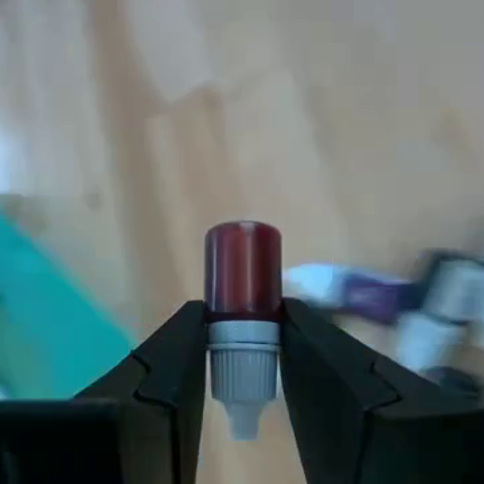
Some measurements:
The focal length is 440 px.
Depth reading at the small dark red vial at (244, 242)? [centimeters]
10 centimetres.

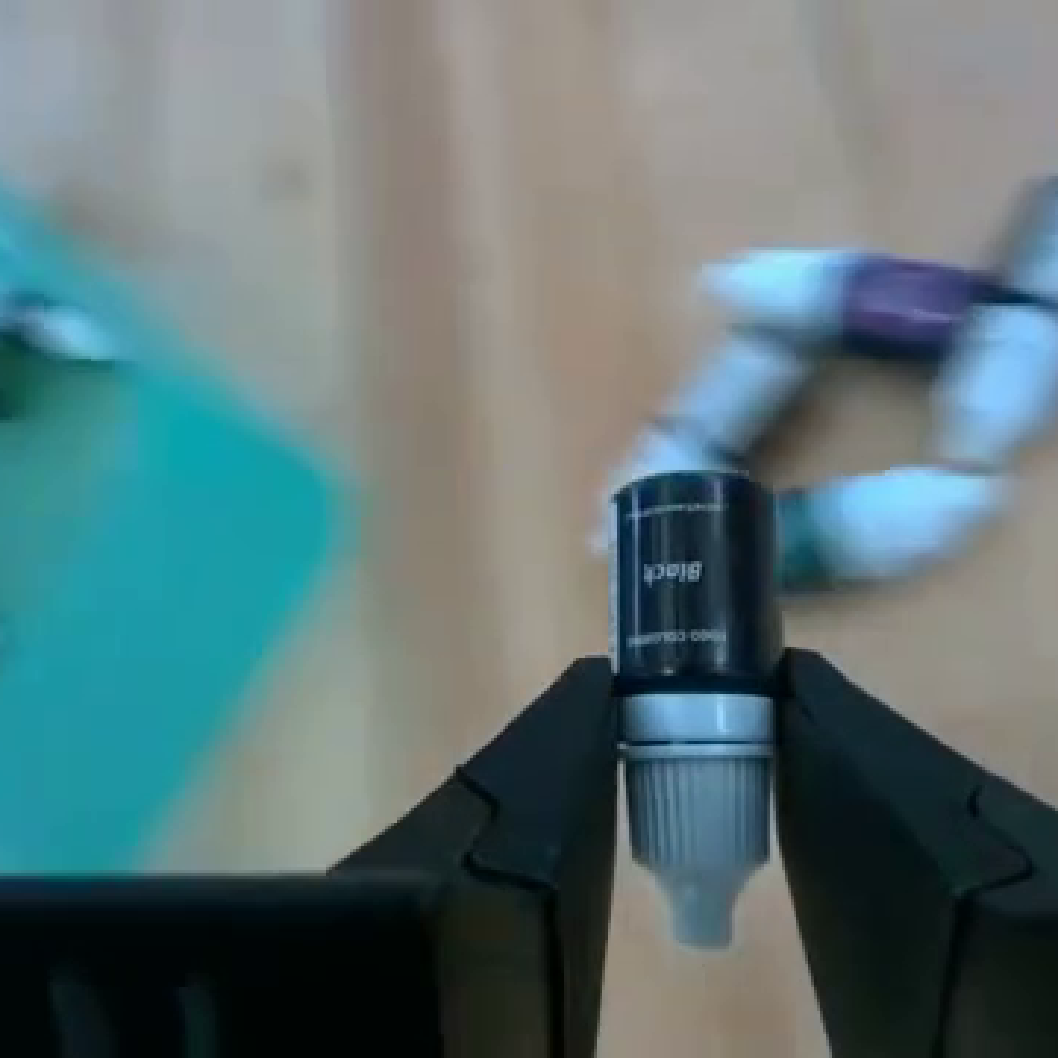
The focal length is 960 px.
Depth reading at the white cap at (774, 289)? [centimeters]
17 centimetres.

